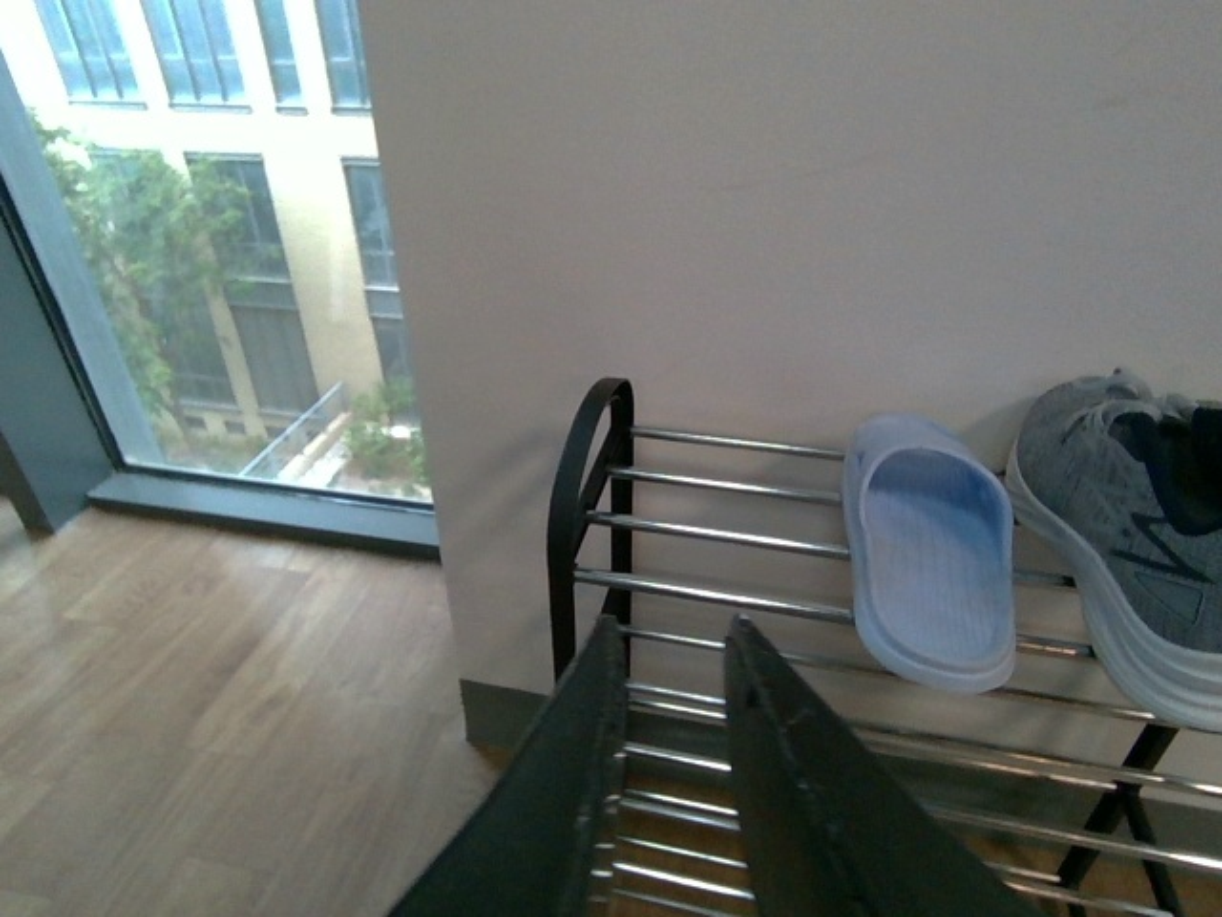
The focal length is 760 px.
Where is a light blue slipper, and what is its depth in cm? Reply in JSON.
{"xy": [927, 511], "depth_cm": 47.1}
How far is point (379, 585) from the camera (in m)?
1.19
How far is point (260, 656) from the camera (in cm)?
106.6
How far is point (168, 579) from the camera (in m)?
1.20
